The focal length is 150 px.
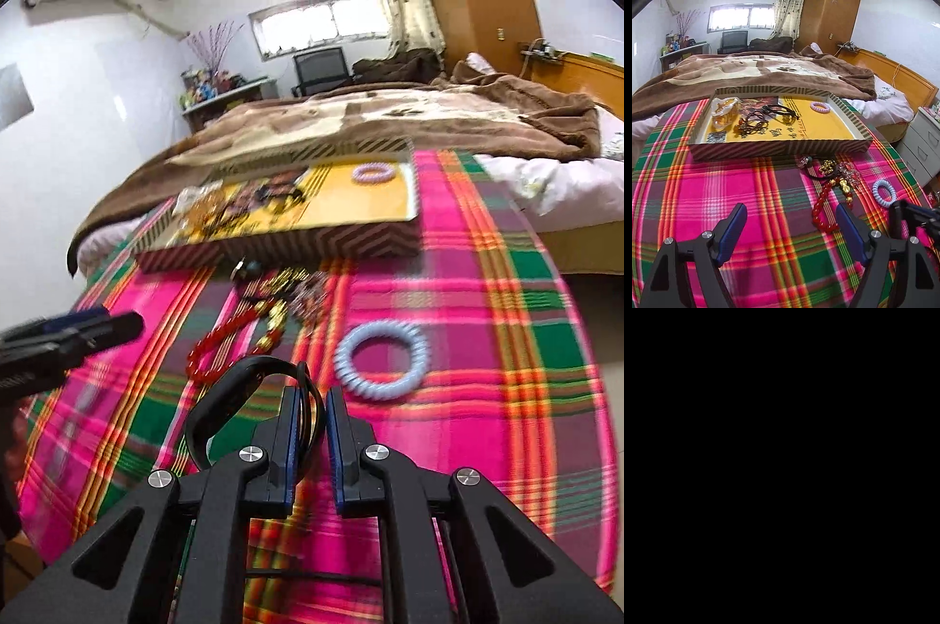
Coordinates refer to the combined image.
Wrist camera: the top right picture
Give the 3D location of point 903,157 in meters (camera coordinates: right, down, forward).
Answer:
(0.876, 0.010, 0.830)

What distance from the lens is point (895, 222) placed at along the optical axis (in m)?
0.112

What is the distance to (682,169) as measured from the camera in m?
0.186

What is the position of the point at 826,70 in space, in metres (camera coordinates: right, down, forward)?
(0.379, -0.820, 1.204)

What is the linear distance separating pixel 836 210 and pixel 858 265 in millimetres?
97

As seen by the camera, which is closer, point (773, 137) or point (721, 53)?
point (773, 137)

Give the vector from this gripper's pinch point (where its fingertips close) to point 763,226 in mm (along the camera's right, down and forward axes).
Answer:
(-32, 36, 23)

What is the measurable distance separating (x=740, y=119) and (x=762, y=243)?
213 millimetres

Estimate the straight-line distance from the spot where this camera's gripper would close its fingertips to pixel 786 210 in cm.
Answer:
4.7

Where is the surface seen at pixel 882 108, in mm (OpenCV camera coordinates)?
(562, -286, 691)

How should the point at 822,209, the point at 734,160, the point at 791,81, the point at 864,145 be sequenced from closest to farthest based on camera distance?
1. the point at 822,209
2. the point at 734,160
3. the point at 864,145
4. the point at 791,81

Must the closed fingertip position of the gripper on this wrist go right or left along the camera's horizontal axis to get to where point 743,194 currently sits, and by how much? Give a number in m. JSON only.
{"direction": "left", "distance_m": 0.060}

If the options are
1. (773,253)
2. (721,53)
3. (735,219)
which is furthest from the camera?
(721,53)

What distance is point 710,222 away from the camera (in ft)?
0.462

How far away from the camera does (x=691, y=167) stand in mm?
192

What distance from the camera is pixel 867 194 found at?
19.7 cm

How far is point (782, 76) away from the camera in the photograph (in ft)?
2.335

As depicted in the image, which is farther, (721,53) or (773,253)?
(721,53)

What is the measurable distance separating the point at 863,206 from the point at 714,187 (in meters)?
0.213

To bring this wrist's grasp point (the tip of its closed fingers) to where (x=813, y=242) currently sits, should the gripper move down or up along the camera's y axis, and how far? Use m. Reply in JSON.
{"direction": "down", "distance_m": 0.054}

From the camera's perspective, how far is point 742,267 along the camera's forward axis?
0.366 feet

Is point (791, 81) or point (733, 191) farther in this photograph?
point (791, 81)

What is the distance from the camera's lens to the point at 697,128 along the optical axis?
220 millimetres

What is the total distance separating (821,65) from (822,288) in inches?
66.31

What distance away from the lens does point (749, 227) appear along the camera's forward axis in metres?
0.147

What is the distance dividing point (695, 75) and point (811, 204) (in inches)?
31.21

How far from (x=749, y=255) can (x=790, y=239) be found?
49 millimetres
